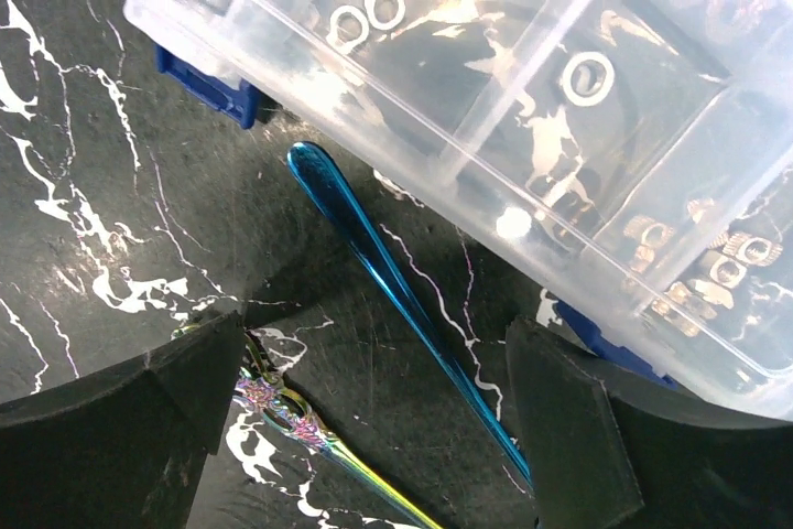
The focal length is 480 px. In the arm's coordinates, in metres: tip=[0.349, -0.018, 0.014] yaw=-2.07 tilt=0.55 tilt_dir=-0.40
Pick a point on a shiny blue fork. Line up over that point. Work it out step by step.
Shiny blue fork: pixel (315, 171)
Spot straight below the gripper: (372, 320)
Offset right in the image ≈ -0.014 m
Offset up in the image ≈ 0.047 m
Image right, in the arm's axes = (cos(yaw), sin(yaw)) = (cos(-2.07), sin(-2.07)) = (-0.479, -0.878)
Image up, in the arm's axes = (-sin(yaw), cos(yaw)) = (0.878, -0.479)
Move = offset right × image right + offset up × image up = -0.014 × (-0.479, -0.878) + 0.047 × (0.878, -0.479) = (0.048, -0.010) m
New position = tip + move = (0.349, -0.018) + (0.048, -0.010) = (0.397, -0.028) m
Distance to move = √(0.048² + (-0.010)²) = 0.049 m
Lined up to begin with (within 0.02 m)? 0.049 ≥ 0.02, so no
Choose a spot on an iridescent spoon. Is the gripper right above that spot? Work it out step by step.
Iridescent spoon: pixel (263, 396)
Spot straight below the gripper: (372, 320)
Offset right in the image ≈ -0.037 m
Offset up in the image ≈ -0.030 m
Image right, in the arm's axes = (cos(yaw), sin(yaw)) = (cos(-2.07), sin(-2.07)) = (-0.479, -0.878)
Image up, in the arm's axes = (-sin(yaw), cos(yaw)) = (0.878, -0.479)
Move = offset right × image right + offset up × image up = -0.037 × (-0.479, -0.878) + (-0.030) × (0.878, -0.479) = (-0.009, 0.047) m
New position = tip + move = (0.349, -0.018) + (-0.009, 0.047) = (0.340, 0.029) m
Distance to move = √((-0.009)² + 0.047²) = 0.048 m
Lined up (within 0.02 m)? 0.048 ≥ 0.02, so no
